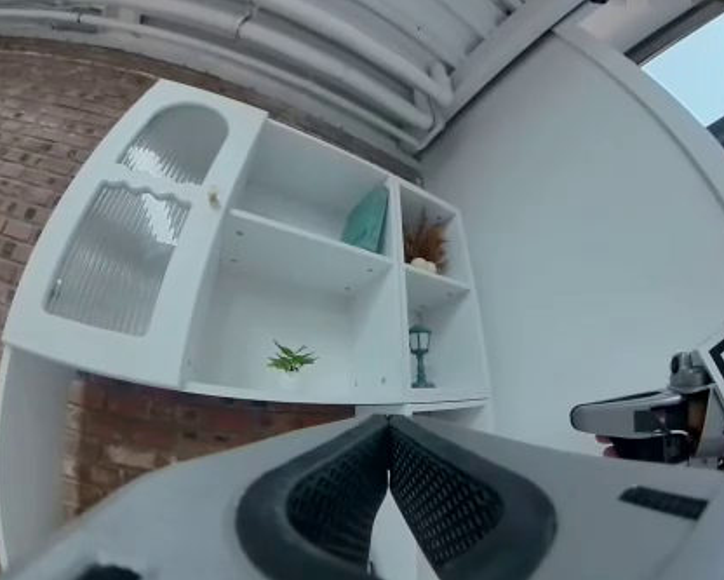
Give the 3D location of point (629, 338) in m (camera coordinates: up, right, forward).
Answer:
(-0.133, 0.699, 0.488)

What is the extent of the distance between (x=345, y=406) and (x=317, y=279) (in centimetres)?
39.2

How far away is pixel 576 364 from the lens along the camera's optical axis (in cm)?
60.1

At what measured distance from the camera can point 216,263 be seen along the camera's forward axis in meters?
0.558

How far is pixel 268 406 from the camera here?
0.661 m

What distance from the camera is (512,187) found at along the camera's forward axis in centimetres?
93.4

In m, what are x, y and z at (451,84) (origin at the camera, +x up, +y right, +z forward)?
(1.198, 0.496, 1.232)

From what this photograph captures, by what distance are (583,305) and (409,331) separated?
20.98 inches

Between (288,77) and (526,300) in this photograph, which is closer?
(526,300)

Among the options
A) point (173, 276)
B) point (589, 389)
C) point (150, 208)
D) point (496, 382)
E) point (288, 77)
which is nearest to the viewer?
point (173, 276)

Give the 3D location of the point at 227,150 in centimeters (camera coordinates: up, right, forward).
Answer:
(29.1, -28.9, 49.1)

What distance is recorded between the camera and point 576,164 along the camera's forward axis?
2.274 ft

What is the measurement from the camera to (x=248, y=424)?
61.8 cm

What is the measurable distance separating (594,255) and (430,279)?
20.50 inches

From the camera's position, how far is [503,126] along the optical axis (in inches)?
40.26

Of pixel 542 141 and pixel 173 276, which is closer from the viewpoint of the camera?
pixel 173 276

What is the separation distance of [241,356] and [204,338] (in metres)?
0.097

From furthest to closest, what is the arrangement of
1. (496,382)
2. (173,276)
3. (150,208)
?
(496,382) → (150,208) → (173,276)

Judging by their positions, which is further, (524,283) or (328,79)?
(328,79)

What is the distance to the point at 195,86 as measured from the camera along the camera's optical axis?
90.9 centimetres

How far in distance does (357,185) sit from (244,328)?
53.9 cm

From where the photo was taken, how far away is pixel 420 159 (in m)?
1.596

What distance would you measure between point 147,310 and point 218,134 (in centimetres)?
40.3
